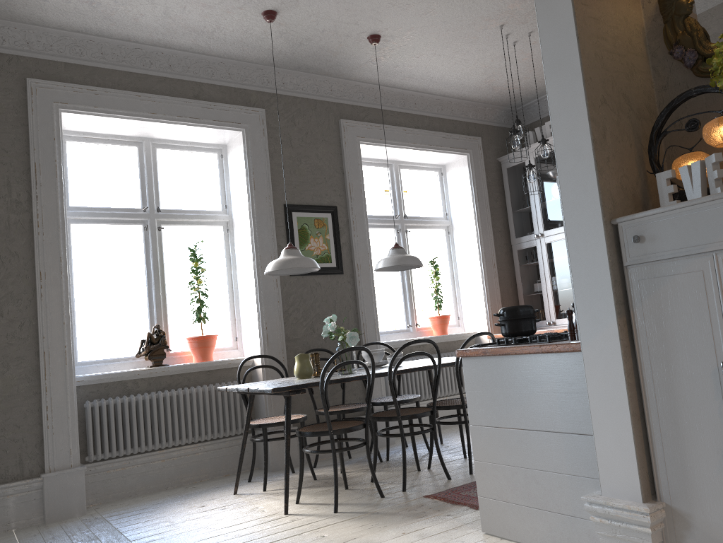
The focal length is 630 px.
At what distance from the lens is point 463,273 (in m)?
6.74

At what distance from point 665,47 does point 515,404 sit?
1.60 meters

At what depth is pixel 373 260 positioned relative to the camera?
10.6m

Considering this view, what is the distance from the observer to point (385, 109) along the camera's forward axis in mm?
6099

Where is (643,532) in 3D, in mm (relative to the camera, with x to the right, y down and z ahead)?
(874, 894, 2142)

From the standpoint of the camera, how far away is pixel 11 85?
4277 millimetres

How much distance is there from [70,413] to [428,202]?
8138mm

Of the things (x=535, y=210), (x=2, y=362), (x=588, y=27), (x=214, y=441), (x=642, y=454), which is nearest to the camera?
(x=642, y=454)

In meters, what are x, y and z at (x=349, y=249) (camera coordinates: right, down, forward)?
(-0.35, -0.20, 5.65)

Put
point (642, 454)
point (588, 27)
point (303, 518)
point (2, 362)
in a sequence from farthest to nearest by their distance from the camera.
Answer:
point (2, 362) → point (303, 518) → point (588, 27) → point (642, 454)

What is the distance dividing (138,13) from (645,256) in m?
3.74

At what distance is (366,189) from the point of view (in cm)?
1071

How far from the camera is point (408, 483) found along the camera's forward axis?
4027mm

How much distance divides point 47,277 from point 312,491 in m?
2.28

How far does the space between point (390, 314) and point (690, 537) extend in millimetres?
8604

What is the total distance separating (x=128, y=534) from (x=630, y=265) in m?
3.06

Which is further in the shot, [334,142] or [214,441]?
[334,142]

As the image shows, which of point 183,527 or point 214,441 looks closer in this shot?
point 183,527

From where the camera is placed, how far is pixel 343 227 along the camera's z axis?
5639mm

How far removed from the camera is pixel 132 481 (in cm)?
454

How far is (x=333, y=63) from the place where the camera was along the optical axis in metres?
5.33

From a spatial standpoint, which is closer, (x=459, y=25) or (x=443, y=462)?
(x=443, y=462)

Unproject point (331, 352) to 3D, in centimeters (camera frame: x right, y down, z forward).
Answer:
(-47, 67, 519)
